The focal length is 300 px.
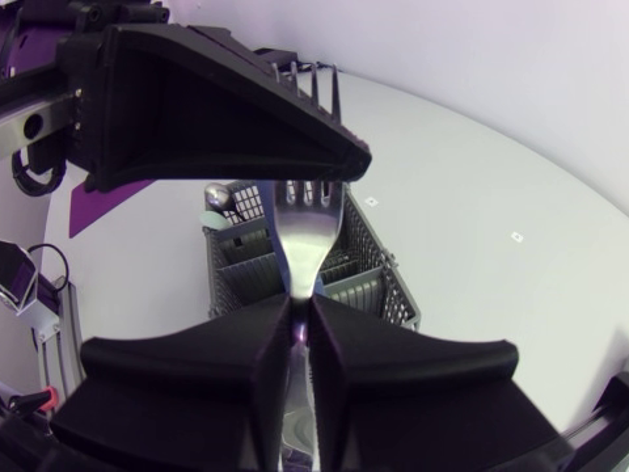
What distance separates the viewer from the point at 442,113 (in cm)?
60.7

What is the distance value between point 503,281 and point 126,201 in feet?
2.29

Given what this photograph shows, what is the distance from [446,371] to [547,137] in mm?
660

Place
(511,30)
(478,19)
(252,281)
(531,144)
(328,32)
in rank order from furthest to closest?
(328,32)
(531,144)
(478,19)
(511,30)
(252,281)

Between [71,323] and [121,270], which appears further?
[121,270]

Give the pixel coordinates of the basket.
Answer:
(371, 278)

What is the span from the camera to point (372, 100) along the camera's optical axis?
2.229 ft

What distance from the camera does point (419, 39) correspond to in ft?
1.86

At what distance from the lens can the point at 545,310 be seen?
0.943 ft

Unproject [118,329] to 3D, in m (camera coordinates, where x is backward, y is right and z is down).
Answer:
(-0.349, -0.281, 0.140)

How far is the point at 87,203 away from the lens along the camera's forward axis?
571 mm

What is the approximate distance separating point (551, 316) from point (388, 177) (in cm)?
33.6

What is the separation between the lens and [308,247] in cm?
11.1

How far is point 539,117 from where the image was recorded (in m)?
0.45

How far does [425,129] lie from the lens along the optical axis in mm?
568

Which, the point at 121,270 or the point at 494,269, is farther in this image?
the point at 121,270

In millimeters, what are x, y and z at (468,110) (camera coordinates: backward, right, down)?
(-588, 365, -288)

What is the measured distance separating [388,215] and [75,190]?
0.81 m
